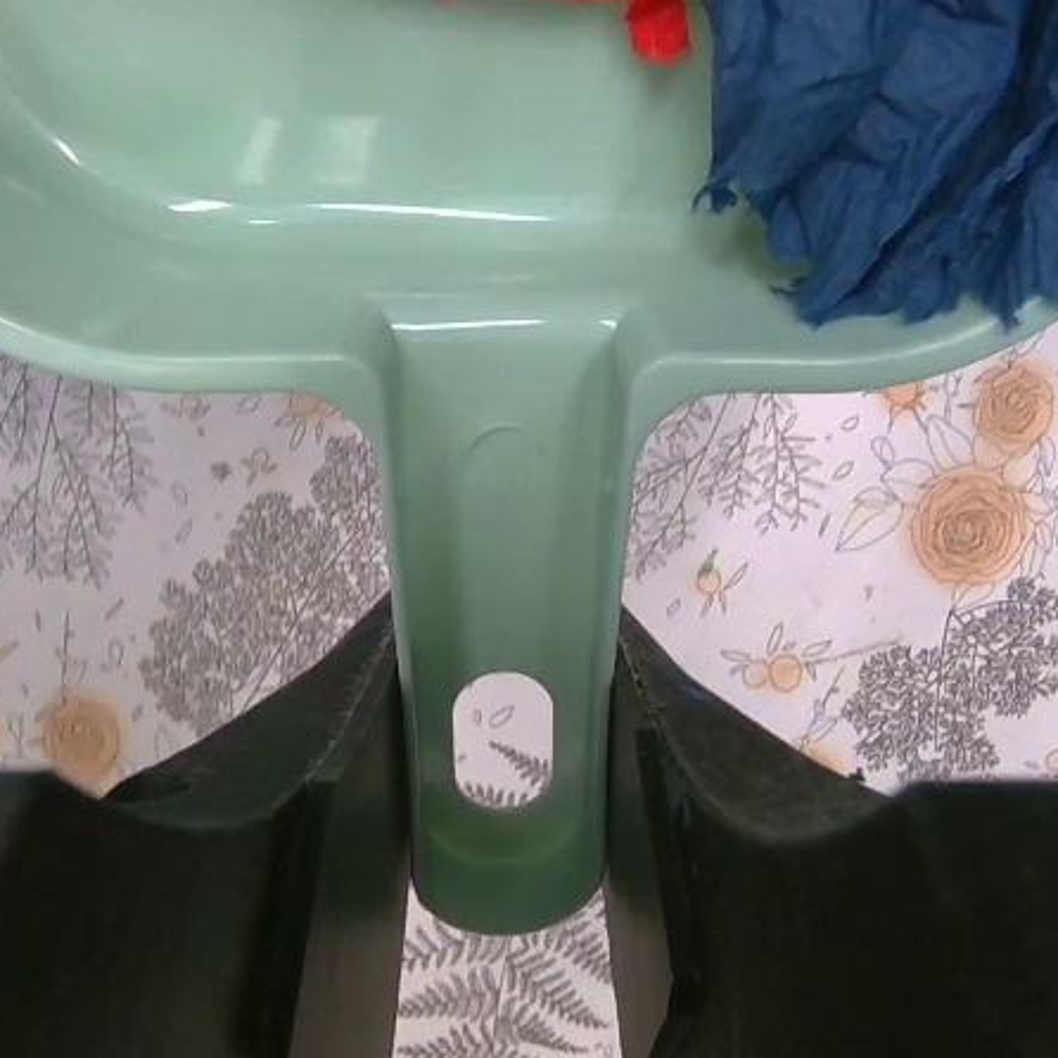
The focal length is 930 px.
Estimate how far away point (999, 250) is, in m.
0.087
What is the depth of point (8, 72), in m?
0.110
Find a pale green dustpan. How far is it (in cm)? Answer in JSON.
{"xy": [150, 155], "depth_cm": 11.9}
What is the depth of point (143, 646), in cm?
31.4
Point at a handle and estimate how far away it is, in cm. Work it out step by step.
Position in the image: (504, 470)
Endpoints: (398, 629), (614, 623)
Apparent size = √((614 − 398)² + (629 − 623)²) = 216 px
Physical size ≈ 2.5 cm
Distance = focal length × physical size ÷ apparent size = 930 × 2.5 ÷ 216 = 10.8 cm
